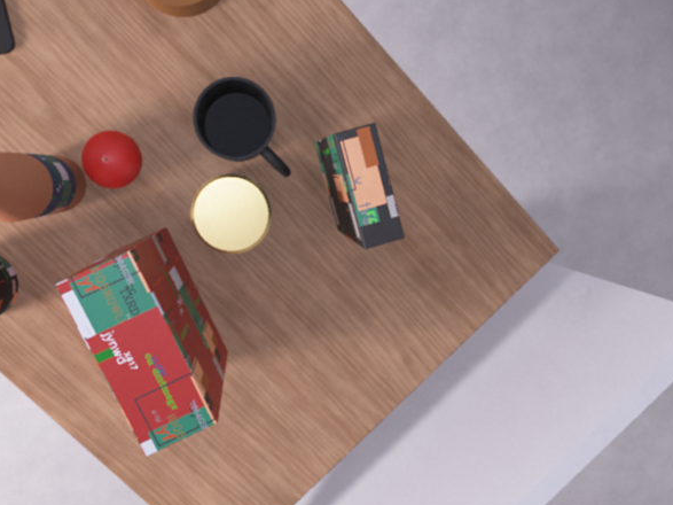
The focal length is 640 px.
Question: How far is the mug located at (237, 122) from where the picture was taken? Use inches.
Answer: Depth: 27.0 inches.

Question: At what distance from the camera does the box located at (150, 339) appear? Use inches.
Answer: Roughly 19.7 inches.

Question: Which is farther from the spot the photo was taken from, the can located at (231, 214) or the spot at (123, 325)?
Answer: I'd go with the can located at (231, 214).

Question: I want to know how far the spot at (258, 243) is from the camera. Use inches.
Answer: 27.9 inches from the camera.

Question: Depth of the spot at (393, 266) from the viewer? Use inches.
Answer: That's 28.8 inches.

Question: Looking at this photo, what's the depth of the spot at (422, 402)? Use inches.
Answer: It's 33.1 inches away.

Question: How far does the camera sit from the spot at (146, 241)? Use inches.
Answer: Looks like 22.0 inches.

